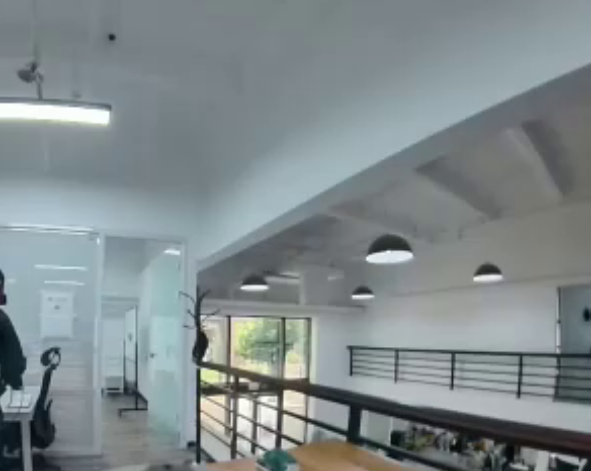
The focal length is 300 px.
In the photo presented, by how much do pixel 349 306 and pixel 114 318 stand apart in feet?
19.995

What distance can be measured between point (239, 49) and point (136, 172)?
1686 mm

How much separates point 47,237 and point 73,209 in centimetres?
41.1

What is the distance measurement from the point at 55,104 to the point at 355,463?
2698 millimetres

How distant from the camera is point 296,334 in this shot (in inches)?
325.49

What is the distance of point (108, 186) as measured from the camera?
9.607 ft

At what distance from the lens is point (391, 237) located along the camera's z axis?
3600mm

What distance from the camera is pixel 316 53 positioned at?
220.4cm

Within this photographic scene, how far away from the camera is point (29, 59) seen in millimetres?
1799

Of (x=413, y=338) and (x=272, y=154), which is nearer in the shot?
(x=272, y=154)

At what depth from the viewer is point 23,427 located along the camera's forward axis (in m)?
1.163

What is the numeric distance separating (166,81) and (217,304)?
4.740m

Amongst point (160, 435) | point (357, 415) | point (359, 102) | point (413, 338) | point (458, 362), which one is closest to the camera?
point (357, 415)

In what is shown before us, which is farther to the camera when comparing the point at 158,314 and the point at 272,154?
the point at 158,314

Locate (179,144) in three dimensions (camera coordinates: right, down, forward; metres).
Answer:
(-1.316, -1.149, 3.554)

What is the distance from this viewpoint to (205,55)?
2.556 metres

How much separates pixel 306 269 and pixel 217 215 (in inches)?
142.28

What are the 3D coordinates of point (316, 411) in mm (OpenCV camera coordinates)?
(797, 4396, 7240)

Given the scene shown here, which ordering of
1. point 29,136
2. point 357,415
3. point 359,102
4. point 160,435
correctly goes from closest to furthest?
1. point 357,415
2. point 359,102
3. point 29,136
4. point 160,435

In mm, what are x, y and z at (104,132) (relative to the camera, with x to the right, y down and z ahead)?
(-1965, -1256, 2947)

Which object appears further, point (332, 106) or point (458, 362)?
point (458, 362)

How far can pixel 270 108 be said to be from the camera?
262.8 cm

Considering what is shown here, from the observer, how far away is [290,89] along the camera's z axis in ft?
7.945
